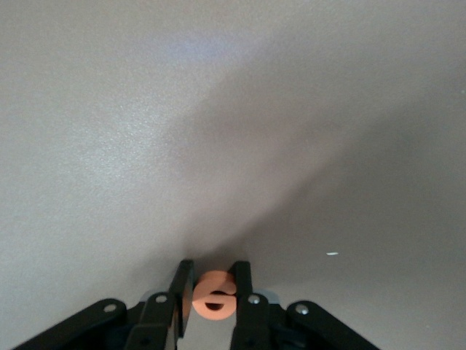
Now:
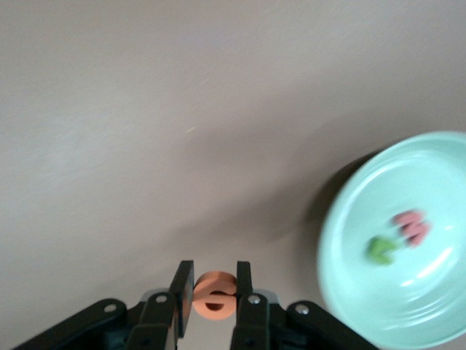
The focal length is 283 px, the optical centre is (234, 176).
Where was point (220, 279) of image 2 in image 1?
moved
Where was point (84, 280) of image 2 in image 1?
[206, 155]
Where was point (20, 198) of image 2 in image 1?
[87, 32]
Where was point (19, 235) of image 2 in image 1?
[98, 95]
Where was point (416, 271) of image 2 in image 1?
out of view
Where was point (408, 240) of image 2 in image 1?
out of view
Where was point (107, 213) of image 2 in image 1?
[224, 27]
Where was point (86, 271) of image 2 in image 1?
[207, 139]
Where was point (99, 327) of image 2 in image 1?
on the gripper
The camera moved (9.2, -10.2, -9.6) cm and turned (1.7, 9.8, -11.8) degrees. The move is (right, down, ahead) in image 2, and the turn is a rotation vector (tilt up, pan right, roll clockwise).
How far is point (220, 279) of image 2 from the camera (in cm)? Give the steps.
Same point in image 1: it moved, so can't triangulate
Depth ≈ 15.4 cm
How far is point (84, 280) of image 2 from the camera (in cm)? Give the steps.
Same point in image 1: (206, 155)
Lens distortion: small
Corrected for the turn = (206, 155) rotated by (-1.7, -9.8, 11.8) degrees = (160, 152)
Parallax in y = 152 - 280 = -128 px
Pixels from centre = 152 - 176 = -24 px
Depth = (focal length × move down - pixels from centre × move ahead) / parallax = (283 × (-10.2) - (-24) × (-9.6)) / (-128) = (-2886.6 - 230.4) / (-128) = -3117 / (-128) = 24.4 cm
